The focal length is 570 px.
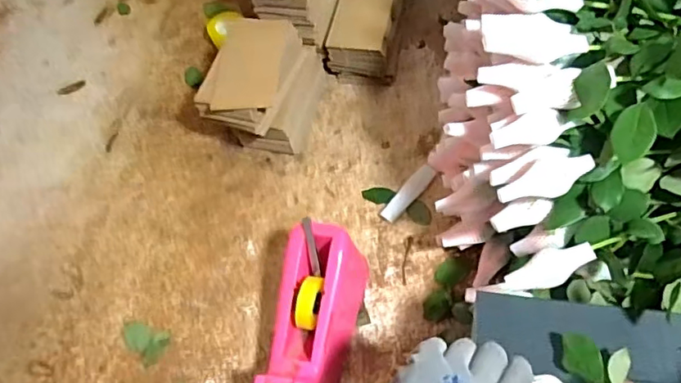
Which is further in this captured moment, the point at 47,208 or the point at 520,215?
the point at 47,208

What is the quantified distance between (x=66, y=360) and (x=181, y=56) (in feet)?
1.54

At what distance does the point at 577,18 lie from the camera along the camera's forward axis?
1.534ft

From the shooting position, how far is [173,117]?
2.866ft

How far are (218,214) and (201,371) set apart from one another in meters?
0.20

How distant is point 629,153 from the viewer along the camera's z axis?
416mm

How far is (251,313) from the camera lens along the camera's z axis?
71.2 cm

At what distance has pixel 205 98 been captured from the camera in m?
0.72

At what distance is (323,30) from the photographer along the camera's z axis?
79.7 cm

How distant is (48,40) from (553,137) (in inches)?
34.45

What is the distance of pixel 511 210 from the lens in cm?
50.8

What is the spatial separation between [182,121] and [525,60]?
0.56 metres

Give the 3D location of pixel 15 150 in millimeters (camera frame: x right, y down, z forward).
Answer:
(-460, -61, 894)

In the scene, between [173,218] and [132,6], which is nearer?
[173,218]

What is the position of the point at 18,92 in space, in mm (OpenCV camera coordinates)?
(-487, -154, 952)

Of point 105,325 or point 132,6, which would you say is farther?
point 132,6

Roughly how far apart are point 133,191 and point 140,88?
0.18 m

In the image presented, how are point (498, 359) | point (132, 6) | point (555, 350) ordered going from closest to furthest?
1. point (498, 359)
2. point (555, 350)
3. point (132, 6)

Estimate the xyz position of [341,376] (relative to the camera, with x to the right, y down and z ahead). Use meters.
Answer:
(0.005, 0.207, 0.651)

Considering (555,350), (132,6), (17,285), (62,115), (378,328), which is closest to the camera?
(555,350)

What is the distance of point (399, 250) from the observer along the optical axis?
2.348 feet

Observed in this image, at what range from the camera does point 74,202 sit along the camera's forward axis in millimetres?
829

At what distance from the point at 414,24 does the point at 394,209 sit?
33.2 centimetres
